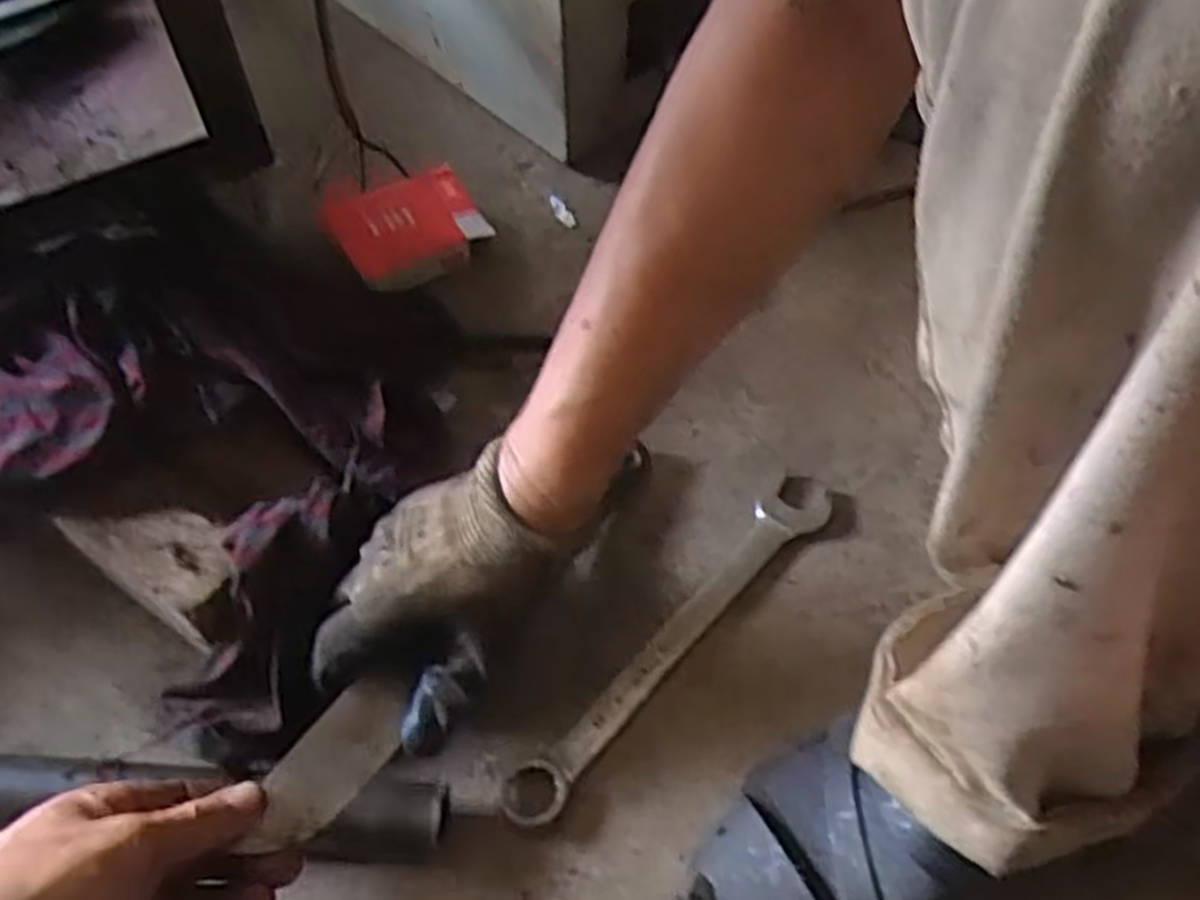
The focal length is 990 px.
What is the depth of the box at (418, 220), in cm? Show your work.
Edge pixels: (347, 259), (459, 180)
Actual size ≈ 9.3 cm
Size in pixels = sqrt((459 - 347)^2 + (259 - 180)^2) = 137 px
Depth = focal length * actual size / size in pixels = 990 * 9.3 / 137 = 67.2 cm
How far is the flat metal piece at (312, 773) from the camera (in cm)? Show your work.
Edge pixels: (407, 678), (242, 853)
Actual size ≈ 10.7 cm
Size in pixels = sqrt((407 - 242)^2 + (853 - 678)^2) = 241 px
Depth = focal length * actual size / size in pixels = 990 * 10.7 / 241 = 44.0 cm
